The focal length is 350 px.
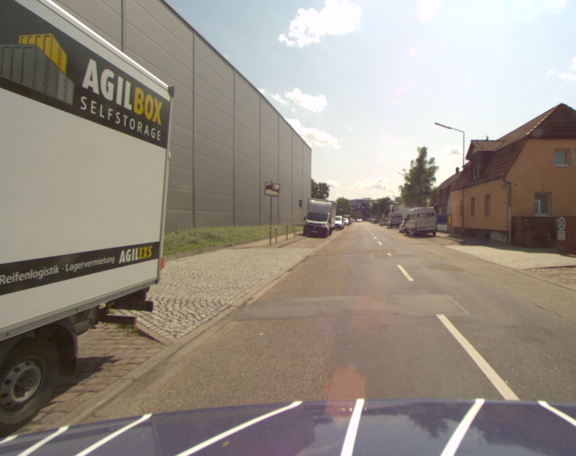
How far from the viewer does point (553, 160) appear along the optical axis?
17.7m

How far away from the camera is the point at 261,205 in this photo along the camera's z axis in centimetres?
2907

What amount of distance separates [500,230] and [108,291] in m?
21.6

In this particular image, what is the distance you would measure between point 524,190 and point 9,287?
21.9 meters

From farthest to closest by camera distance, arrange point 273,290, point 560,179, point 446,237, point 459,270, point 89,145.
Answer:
point 446,237 > point 560,179 > point 459,270 > point 273,290 > point 89,145

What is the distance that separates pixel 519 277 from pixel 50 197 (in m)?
9.56

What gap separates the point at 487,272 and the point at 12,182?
32.8 feet

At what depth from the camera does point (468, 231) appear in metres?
25.9

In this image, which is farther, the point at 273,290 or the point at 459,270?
the point at 459,270

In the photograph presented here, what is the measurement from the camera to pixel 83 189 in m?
3.48

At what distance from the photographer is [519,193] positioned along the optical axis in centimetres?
1821

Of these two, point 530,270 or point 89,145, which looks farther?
point 530,270

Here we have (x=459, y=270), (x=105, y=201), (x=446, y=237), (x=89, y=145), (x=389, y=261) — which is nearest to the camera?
(x=89, y=145)

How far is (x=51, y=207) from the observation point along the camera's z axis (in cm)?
319

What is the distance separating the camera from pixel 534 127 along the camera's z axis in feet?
58.2

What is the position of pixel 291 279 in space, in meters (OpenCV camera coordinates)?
(0.23, 1.45, 10.23)

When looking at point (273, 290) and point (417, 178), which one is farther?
point (417, 178)

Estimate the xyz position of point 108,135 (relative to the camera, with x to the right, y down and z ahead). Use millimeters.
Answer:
(-1589, -862, 3706)

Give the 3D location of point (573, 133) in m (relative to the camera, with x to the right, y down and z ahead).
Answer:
(16.23, -5.36, 17.15)

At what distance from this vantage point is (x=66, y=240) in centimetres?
336

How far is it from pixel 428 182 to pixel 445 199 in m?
4.12

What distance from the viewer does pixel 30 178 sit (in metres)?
2.97

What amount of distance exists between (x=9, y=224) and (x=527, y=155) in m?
22.2
